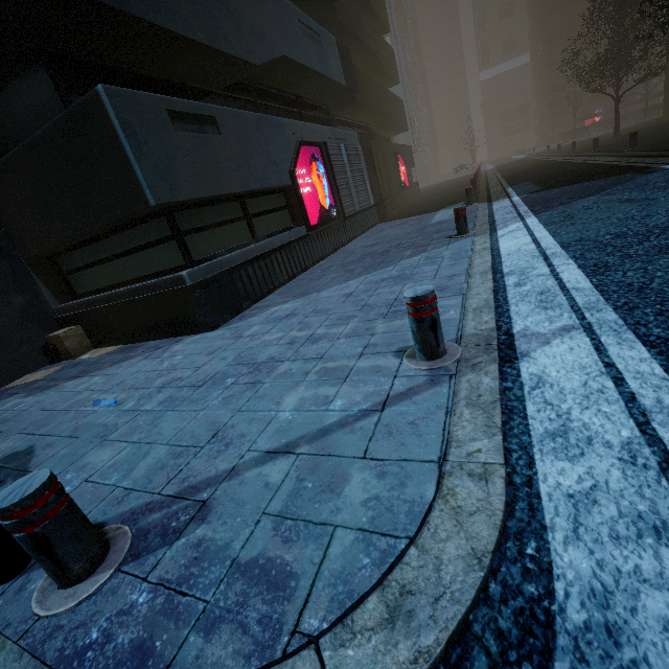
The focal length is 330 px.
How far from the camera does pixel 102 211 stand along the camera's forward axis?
17.1 ft

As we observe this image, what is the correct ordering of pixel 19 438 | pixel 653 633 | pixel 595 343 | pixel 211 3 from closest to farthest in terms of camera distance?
pixel 653 633, pixel 595 343, pixel 19 438, pixel 211 3

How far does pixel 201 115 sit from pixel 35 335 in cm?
532

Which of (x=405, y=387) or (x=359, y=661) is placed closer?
(x=359, y=661)

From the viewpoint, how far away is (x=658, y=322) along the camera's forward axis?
2.32m

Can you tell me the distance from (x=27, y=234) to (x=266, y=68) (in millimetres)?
7035

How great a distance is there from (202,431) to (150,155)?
427 cm

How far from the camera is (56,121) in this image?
4.78m

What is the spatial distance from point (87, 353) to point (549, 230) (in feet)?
28.6

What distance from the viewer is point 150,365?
4.70 metres

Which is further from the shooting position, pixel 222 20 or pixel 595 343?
pixel 222 20

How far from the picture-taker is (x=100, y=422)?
336 centimetres

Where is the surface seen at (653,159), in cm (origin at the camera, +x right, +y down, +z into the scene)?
(861, -472, 902)

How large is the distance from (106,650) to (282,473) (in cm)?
97

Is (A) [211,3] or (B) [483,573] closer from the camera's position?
(B) [483,573]

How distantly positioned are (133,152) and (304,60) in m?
7.47

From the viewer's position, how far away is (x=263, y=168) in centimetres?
721

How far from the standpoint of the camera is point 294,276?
7762 mm

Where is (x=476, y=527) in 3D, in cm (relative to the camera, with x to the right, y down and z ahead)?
(58, 79, 137)

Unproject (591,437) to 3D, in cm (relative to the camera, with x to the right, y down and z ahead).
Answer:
(125, 50, 163)

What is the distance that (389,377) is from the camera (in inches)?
101

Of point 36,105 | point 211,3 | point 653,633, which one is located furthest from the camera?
point 211,3

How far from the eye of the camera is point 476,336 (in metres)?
2.84
